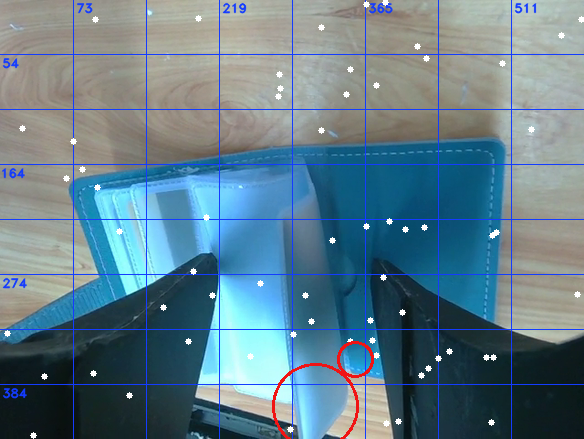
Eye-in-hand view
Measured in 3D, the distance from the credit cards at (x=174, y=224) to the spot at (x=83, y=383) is 8.5 centimetres.
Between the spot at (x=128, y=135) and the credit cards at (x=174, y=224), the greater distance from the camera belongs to the spot at (x=128, y=135).
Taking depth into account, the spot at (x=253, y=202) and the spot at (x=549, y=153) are 9.6 centimetres apart.
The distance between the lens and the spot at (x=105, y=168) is 18.4 centimetres.
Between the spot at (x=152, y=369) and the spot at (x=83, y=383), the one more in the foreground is the spot at (x=83, y=383).
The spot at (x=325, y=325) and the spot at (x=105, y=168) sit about 12.4 centimetres from each other.
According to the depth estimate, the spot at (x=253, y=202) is 12.8 centimetres from the camera.
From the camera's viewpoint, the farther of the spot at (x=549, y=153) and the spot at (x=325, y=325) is the spot at (x=325, y=325).
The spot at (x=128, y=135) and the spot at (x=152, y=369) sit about 11.4 centimetres from each other.
